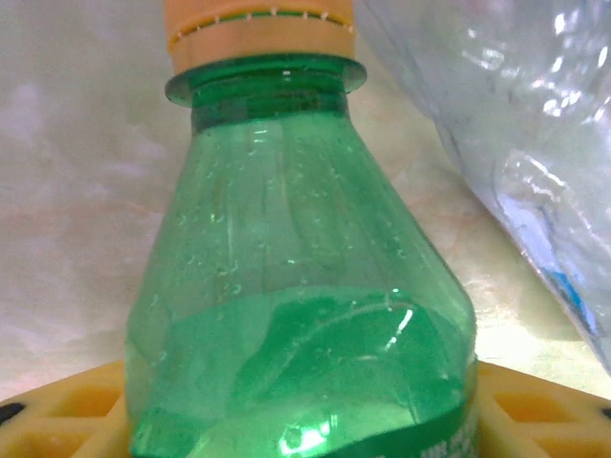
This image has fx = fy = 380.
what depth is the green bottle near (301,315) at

~5.4cm

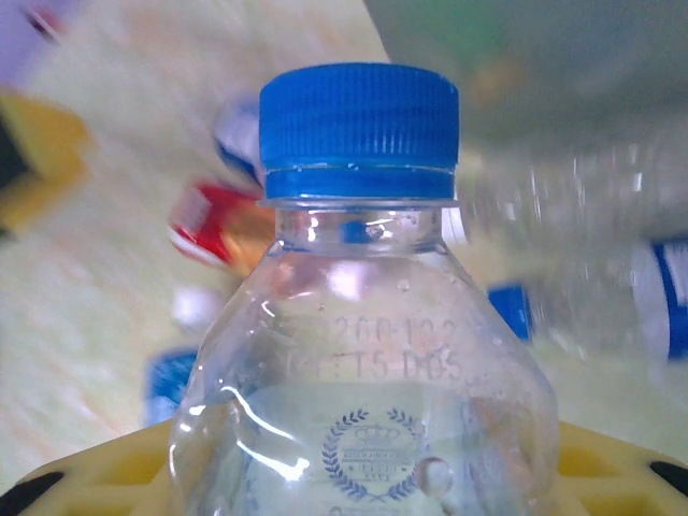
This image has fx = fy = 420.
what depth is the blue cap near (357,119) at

~6.6cm

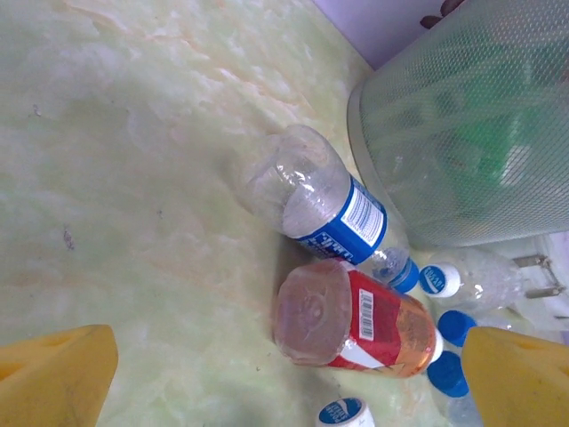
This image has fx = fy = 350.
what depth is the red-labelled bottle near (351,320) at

~17.5cm

